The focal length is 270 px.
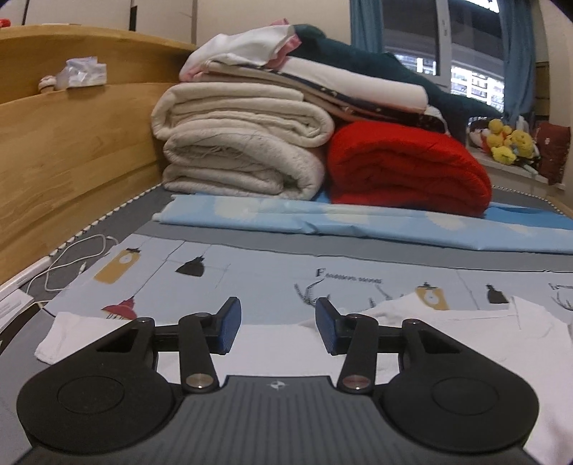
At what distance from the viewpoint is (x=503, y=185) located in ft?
3.443

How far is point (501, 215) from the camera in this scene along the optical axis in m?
0.742

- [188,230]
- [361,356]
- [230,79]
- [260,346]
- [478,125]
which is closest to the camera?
[361,356]

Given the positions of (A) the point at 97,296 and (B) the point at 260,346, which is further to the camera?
(A) the point at 97,296

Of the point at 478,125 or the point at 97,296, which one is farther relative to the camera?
the point at 478,125

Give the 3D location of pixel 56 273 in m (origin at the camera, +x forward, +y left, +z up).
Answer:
(0.447, 0.509, -0.078)

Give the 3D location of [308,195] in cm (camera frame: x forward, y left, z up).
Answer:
(74.1, -7.9, 12.3)

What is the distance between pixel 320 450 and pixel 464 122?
108.9cm

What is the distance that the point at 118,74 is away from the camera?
2.038ft

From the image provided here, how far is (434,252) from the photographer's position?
1.818 feet

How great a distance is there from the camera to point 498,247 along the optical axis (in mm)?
548

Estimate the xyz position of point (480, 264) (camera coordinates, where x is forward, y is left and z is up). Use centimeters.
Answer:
(50.1, -47.7, -6.1)

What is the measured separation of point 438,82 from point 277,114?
1734 mm

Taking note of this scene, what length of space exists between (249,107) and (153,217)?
0.433 meters

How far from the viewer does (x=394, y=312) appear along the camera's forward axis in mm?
390

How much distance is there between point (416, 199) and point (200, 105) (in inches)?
29.36

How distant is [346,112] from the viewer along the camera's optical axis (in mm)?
757

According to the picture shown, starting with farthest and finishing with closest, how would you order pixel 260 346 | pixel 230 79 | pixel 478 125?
1. pixel 478 125
2. pixel 230 79
3. pixel 260 346

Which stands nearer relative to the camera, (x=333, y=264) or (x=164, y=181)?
(x=333, y=264)

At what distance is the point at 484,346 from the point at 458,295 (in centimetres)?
13.2

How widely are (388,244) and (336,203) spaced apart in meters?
0.239

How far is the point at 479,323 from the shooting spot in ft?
1.131

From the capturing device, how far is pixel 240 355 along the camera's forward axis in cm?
32.6
